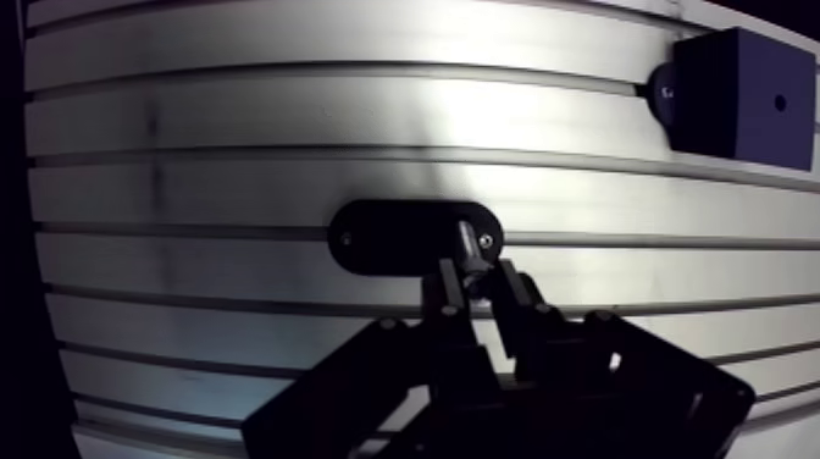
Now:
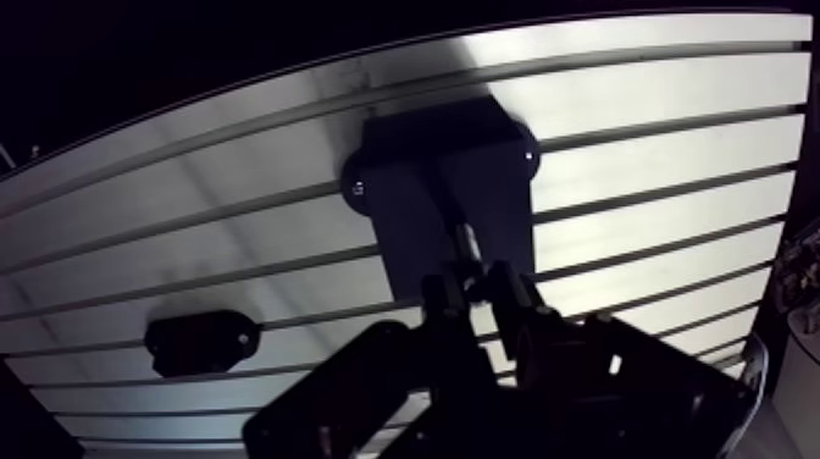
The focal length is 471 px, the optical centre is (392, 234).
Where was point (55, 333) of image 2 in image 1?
[164, 196]
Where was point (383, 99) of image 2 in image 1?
[686, 33]
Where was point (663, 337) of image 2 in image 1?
[805, 351]
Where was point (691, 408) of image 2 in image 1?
on the gripper
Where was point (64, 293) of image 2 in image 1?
[231, 129]
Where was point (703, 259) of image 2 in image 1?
out of view
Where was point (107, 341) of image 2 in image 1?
[253, 222]
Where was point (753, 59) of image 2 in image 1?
out of view
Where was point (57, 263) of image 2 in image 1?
[255, 81]
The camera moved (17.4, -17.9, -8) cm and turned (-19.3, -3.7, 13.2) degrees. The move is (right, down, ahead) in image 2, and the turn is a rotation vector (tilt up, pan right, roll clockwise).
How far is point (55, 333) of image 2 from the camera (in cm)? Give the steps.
Same point in image 1: (164, 196)
Lens distortion: too large to triangulate
Estimated depth ≈ 35.1 cm
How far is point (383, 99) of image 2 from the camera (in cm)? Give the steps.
Same point in image 1: (686, 33)
Lens distortion: too large to triangulate
Estimated depth ≈ 25.4 cm
